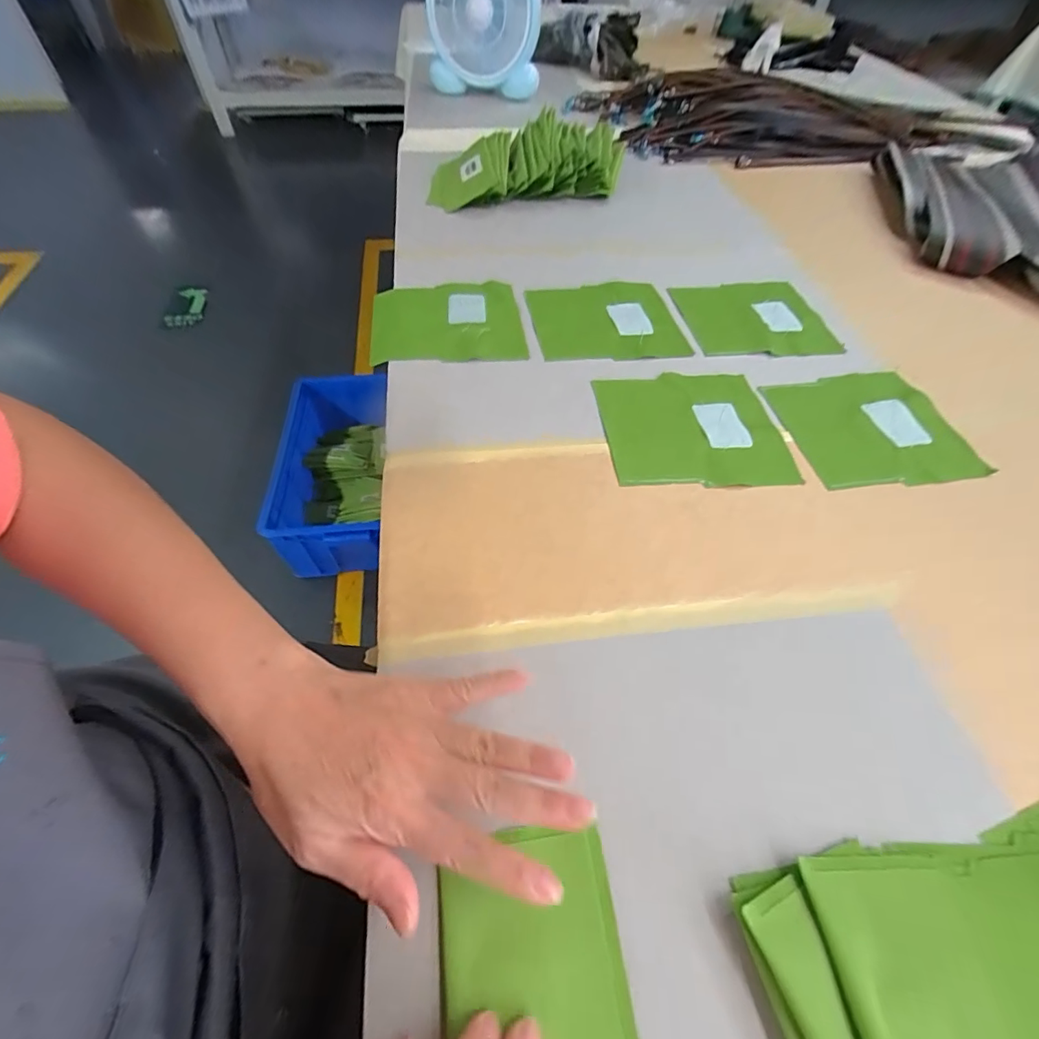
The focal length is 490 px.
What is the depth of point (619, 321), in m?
0.558
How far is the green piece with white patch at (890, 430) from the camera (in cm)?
47.5
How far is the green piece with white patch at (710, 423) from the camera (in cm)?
46.5
